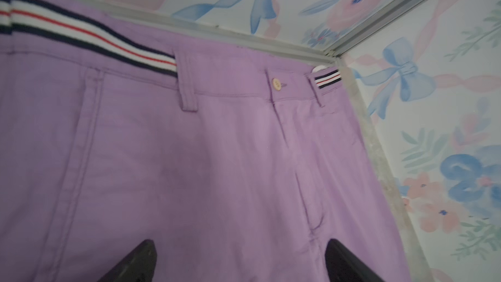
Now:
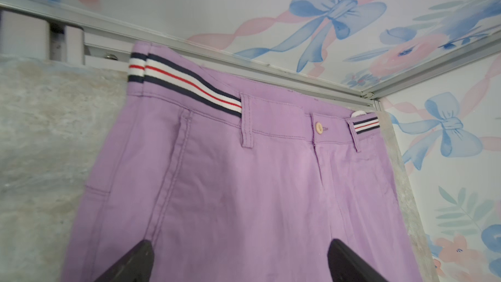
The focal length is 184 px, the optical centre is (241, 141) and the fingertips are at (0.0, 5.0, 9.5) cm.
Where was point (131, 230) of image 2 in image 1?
[22, 226]
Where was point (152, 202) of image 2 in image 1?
[54, 188]
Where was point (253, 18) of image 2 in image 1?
out of view
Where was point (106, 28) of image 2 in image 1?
out of view
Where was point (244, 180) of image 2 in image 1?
[190, 148]
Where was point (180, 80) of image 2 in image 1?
[75, 30]
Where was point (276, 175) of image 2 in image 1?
[231, 138]
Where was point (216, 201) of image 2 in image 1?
[153, 175]
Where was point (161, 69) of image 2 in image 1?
[39, 14]
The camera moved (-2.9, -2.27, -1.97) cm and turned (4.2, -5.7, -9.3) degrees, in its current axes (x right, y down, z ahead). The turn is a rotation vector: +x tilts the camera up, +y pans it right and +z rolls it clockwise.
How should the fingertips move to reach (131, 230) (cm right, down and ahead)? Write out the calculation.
Same point in image 1: (22, 226)
Lens distortion: small
Corrected for the turn = (22, 226) rotated by (-4.2, 5.7, 9.3) degrees = (46, 200)
Disparity in x = 46 - 131 = -85 px
Pixels from centre = 46 - 241 = -195 px
Depth = (focal length · move right - pixels from centre · move ahead) / disparity = (184 · (-2.9) - (-195) · (-1.97)) / (-85) = (-533.6 - 384.15) / (-85) = -917.75 / (-85) = 10.8 cm
Right of the camera ≈ -6.5 cm
Down from the camera ≈ 4.9 cm
Offset = (right, down, depth) - fingertips = (-6.5, 4.9, 10.8) - (0.0, 5.0, 9.5) = (-6.5, -0.1, 1.3) cm
Between the fingers? no
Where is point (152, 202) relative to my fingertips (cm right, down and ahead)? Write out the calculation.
Same point in image 1: (54, 188)
Lens distortion: small
Corrected for the turn = (54, 188) rotated by (-4.2, 5.7, 9.3) degrees = (80, 170)
Disparity in x = 80 - 152 = -72 px
Pixels from centre = 80 - 241 = -161 px
Depth = (focal length · move right - pixels from centre · move ahead) / disparity = (184 · (-2.9) - (-161) · (-1.97)) / (-72) = (-533.6 - 317.17) / (-72) = -850.77 / (-72) = 11.8 cm
Right of the camera ≈ -5.7 cm
Down from the camera ≈ 3.6 cm
Offset = (right, down, depth) - fingertips = (-5.7, 3.6, 11.8) - (0.0, 5.0, 9.5) = (-5.7, -1.4, 2.3) cm
Between the fingers? no
